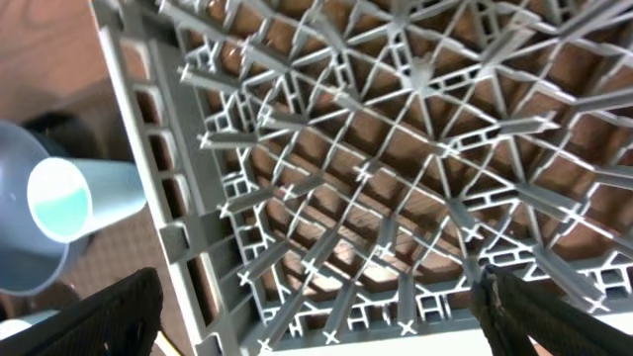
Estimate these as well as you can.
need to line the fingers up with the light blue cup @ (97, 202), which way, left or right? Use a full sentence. To bring the tool in line with the light blue cup @ (97, 202), nudge it left.
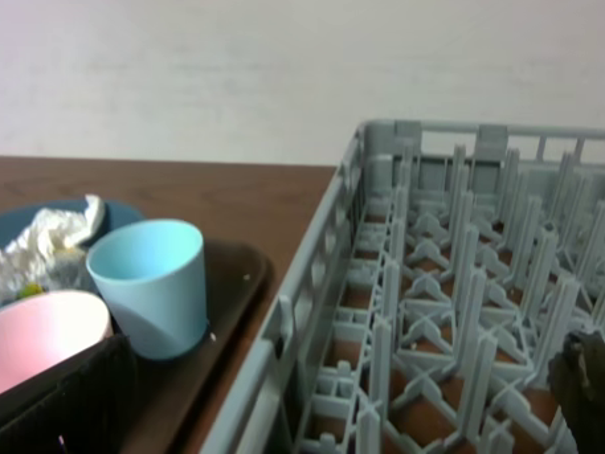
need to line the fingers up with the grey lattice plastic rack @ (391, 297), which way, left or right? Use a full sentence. To bring the tool in line with the grey lattice plastic rack @ (391, 297), nudge it right.
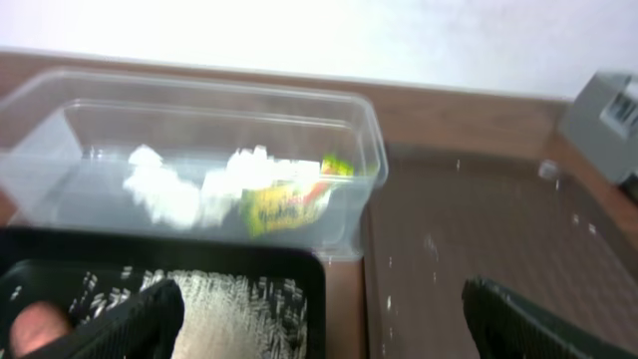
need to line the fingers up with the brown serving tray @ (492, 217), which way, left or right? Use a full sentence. To bring the tool in line with the brown serving tray @ (492, 217), nudge it right.
